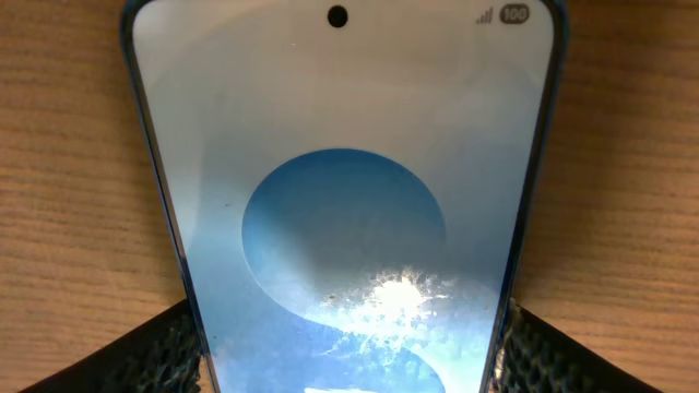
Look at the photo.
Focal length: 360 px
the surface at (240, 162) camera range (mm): 67
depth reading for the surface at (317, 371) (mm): 89
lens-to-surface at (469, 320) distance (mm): 81
